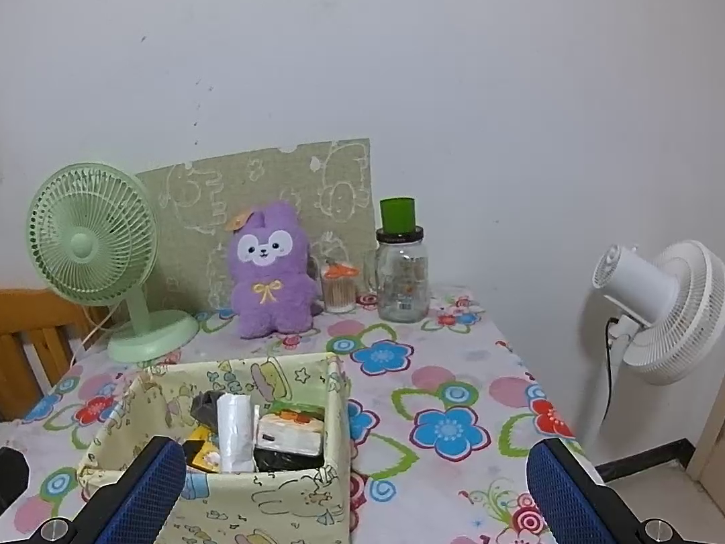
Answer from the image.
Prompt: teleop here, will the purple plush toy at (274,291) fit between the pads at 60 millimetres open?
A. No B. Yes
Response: A.

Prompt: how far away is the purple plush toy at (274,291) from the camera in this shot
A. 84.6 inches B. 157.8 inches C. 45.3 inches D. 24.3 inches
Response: D.

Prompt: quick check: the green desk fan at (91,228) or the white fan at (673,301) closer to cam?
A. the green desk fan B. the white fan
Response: A.

